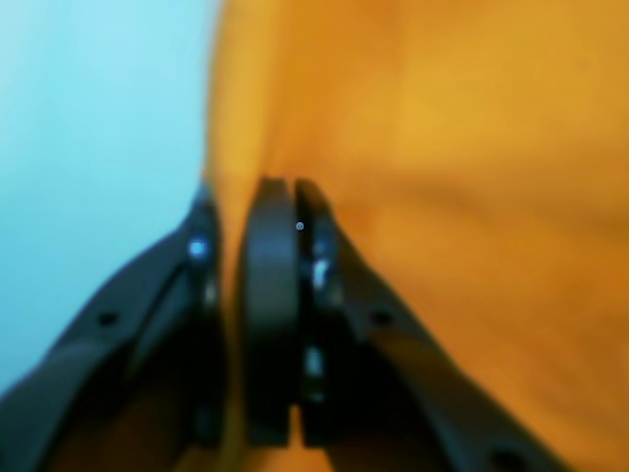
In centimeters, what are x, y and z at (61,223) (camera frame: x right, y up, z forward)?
(-7.3, 0.3, 17.3)

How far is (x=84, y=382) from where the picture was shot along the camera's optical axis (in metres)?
0.070

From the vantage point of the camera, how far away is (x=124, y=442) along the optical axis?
7.8 centimetres

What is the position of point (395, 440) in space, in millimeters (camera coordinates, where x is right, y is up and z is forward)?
(10, -25, 76)

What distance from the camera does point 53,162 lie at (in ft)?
0.549

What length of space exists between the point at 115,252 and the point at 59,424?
0.116m

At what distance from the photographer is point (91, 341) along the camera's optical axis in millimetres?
78

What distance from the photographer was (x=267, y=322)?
0.094m

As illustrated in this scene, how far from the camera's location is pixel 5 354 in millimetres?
187

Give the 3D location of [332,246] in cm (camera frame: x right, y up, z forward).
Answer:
(0.3, -0.2, 10.1)

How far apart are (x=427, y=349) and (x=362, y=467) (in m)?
0.020

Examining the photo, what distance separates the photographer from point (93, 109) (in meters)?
0.162

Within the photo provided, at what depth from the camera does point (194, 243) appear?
0.098 meters

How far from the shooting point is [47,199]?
17.1cm
